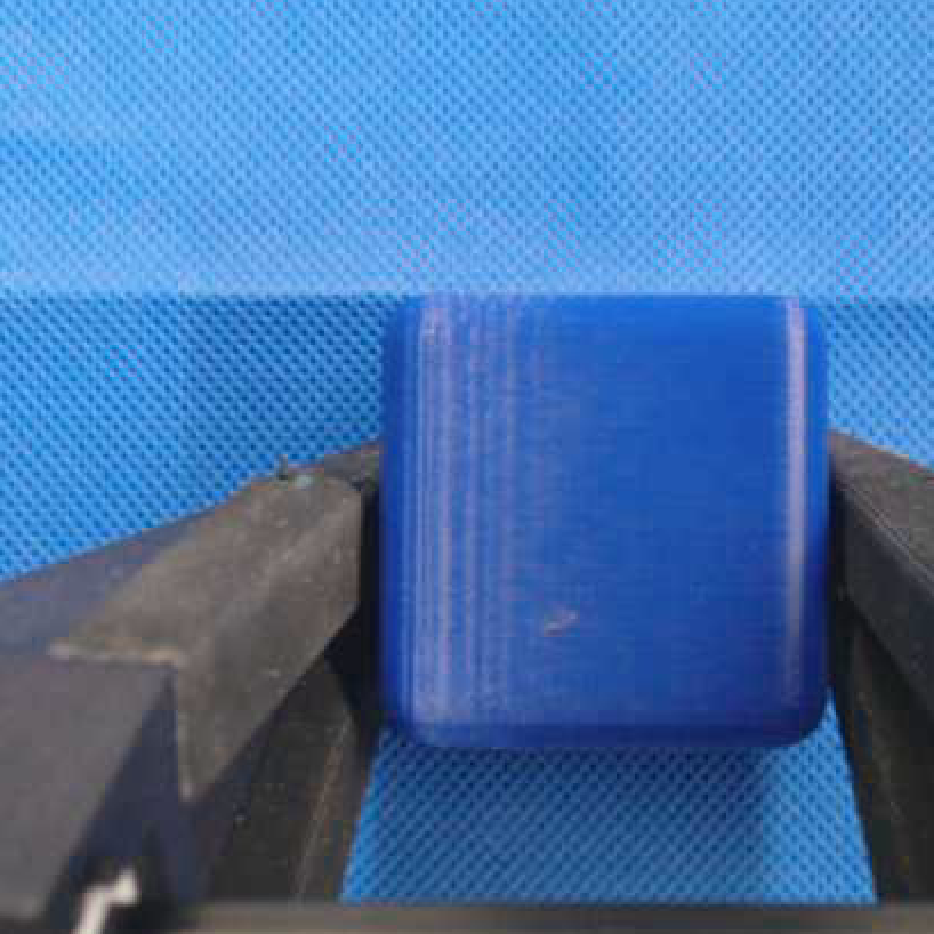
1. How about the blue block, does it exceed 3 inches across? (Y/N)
N
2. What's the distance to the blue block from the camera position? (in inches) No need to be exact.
5 inches
